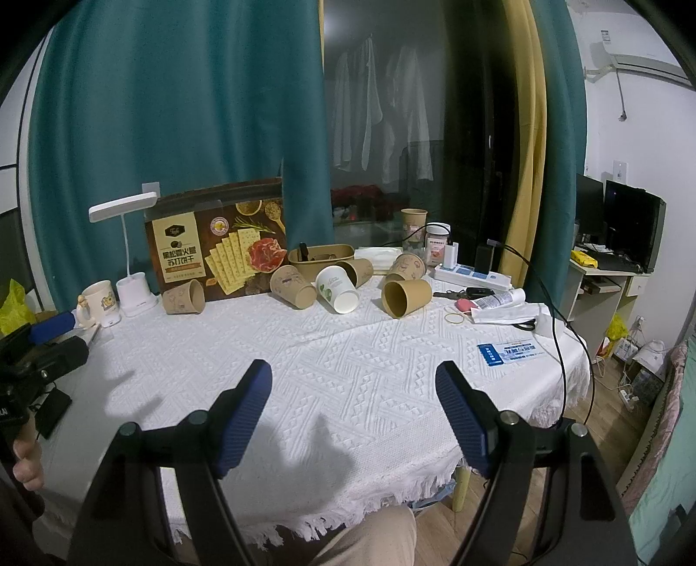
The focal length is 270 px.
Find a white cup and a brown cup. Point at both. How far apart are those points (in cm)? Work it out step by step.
White cup: at (334, 285), depth: about 51.7 cm
Brown cup: at (288, 284), depth: about 53.6 cm
Difference across the image: about 9.6 cm
Depth difference = 53.6 - 51.7 = 1.9 cm
Total distance = sqrt(difference across the image^2 + depth difference^2) = sqrt(9.6^2 + 1.9^2) = 9.8 cm
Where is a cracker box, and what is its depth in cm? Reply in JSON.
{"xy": [221, 236], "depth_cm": 53.0}
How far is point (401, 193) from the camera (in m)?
1.429
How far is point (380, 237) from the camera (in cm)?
131.7
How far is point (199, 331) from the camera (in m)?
0.467
